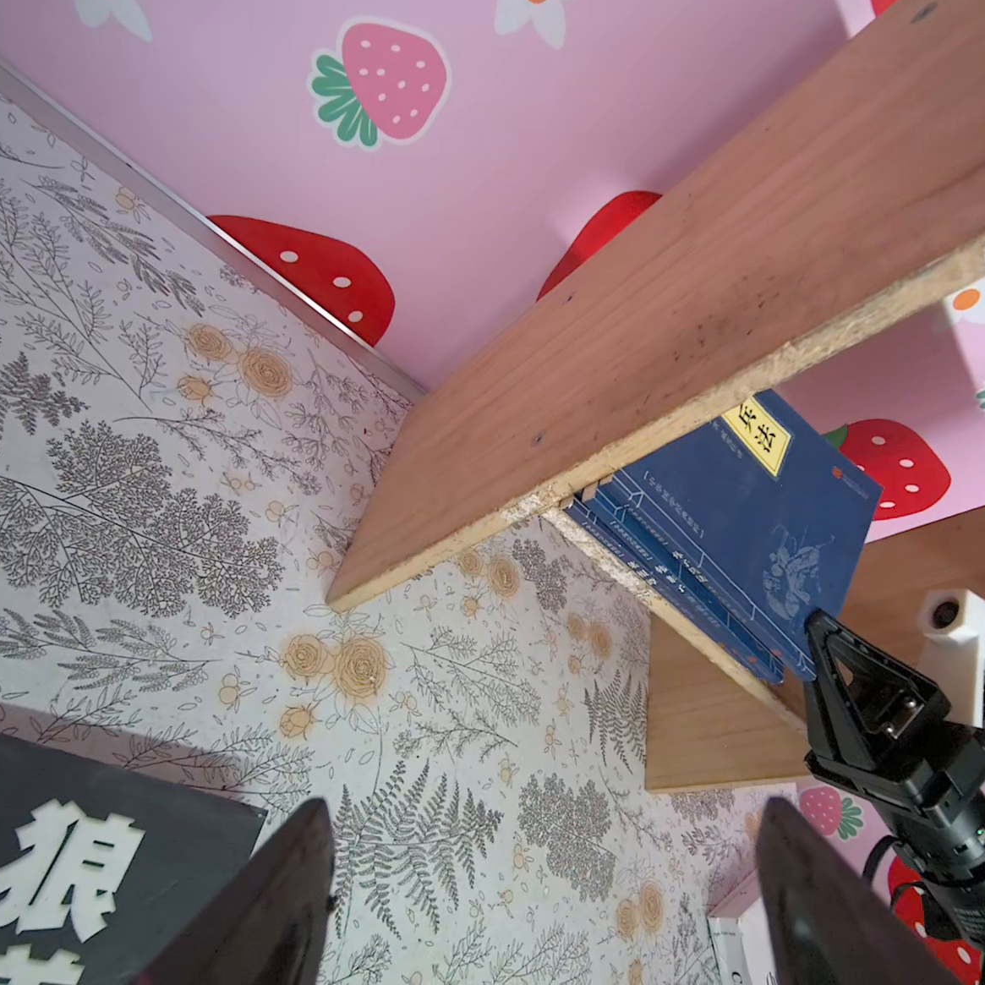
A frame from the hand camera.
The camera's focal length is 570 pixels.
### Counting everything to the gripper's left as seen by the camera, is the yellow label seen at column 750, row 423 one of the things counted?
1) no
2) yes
1

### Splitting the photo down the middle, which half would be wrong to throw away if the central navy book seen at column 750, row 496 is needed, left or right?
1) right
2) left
1

